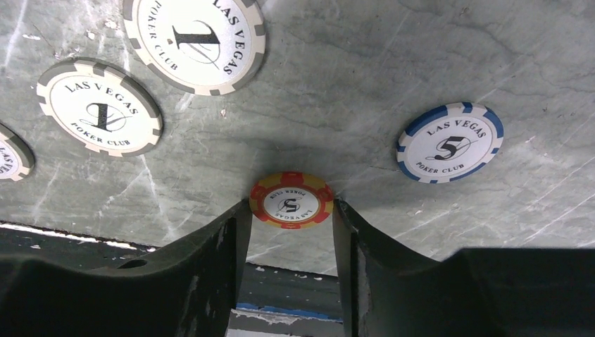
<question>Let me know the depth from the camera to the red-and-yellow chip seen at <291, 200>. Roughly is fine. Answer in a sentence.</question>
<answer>The z-distance from the camera to the red-and-yellow chip seen at <291, 200> is 139 millimeters.</answer>
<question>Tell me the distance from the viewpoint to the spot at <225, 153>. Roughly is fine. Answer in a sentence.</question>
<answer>The range from the camera to the spot at <225, 153> is 126 millimeters.</answer>
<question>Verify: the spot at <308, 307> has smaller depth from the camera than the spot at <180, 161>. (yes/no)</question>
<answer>No</answer>
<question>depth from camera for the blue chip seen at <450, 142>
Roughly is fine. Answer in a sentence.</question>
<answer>In this image, the depth of the blue chip seen at <450, 142> is roughly 116 millimeters.</answer>
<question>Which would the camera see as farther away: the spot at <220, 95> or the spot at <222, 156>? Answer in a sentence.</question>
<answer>Seen from the camera, of the spot at <220, 95> and the spot at <222, 156> the further one is the spot at <222, 156>.</answer>
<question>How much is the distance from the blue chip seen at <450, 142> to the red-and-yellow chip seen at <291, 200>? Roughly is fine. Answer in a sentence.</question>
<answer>Taking depth into account, the blue chip seen at <450, 142> and the red-and-yellow chip seen at <291, 200> are 70 millimeters apart.</answer>
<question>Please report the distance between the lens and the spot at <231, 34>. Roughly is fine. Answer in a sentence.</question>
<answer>The estimated depth of the spot at <231, 34> from the camera is 89 millimeters.</answer>
